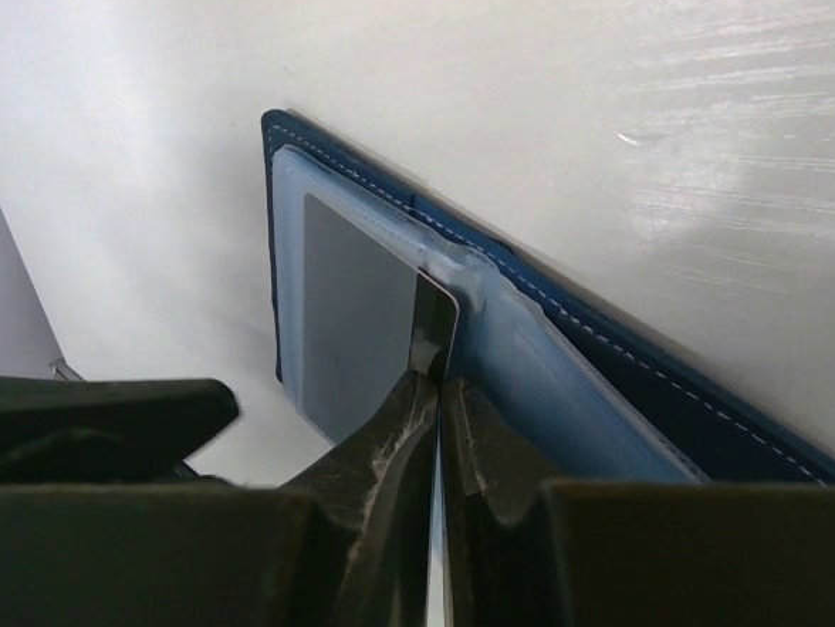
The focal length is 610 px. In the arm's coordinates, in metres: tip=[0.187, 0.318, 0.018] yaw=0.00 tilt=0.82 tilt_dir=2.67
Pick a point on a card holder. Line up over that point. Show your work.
Card holder: at (607, 403)
Where the gripper would land: (440, 383)
Error right in the image: about 0.044 m
Error up in the image: about 0.019 m (as if seen from straight overhead; perspective puts the point's pixel below the landing spot)
Image right, in the arm's axes = (cos(yaw), sin(yaw)) = (cos(0.00), sin(0.00)) = (1.000, 0.000)
Image up, in the arm's axes = (-sin(yaw), cos(yaw)) = (0.000, 1.000)
Move = error right * image right + error up * image up = 0.044 * (1.000, 0.000) + 0.019 * (0.000, 1.000) = (0.044, 0.019) m
New position = tip + move = (0.187, 0.318) + (0.044, 0.019) = (0.231, 0.337) m
Length of the move = sqrt(0.044^2 + 0.019^2) = 0.048 m
Lined up before the move (within 0.02 m)? 0.048 >= 0.02, so no
